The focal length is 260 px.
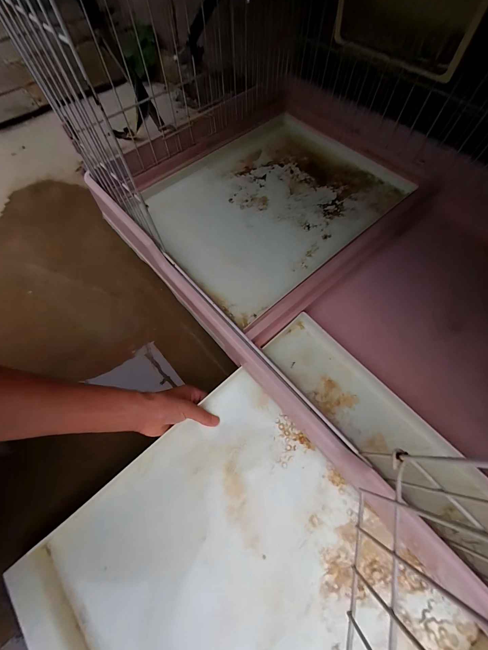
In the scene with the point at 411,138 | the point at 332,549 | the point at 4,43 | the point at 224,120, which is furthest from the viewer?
the point at 4,43

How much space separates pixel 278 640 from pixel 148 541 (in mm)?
198

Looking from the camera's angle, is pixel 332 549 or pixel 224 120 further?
pixel 224 120

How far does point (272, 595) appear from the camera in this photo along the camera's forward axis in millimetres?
334

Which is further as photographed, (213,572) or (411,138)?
(411,138)

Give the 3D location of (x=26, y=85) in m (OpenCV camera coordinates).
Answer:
(-0.693, -0.763, 0.802)

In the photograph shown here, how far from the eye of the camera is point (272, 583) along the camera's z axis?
33.8 centimetres

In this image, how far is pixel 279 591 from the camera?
1.097 feet

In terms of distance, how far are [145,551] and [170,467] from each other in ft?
0.354

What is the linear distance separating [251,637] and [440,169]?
2.750 ft

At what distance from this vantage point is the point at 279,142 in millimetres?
692

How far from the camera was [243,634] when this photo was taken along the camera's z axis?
12.81 inches

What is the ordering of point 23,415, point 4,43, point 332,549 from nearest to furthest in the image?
point 23,415, point 332,549, point 4,43

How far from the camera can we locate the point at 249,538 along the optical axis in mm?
358

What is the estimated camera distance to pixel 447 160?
0.536 metres

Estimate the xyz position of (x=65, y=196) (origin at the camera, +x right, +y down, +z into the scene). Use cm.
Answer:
(-52.0, -37.4, 74.0)

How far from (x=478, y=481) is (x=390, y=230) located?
0.436 m

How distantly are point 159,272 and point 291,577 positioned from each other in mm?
488

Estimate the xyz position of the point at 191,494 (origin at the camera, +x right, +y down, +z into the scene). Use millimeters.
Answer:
(-79, 248, 382)

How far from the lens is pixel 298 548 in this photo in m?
0.349

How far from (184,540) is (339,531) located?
212 mm

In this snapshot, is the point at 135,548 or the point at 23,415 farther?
the point at 135,548

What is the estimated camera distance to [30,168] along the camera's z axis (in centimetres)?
74.6
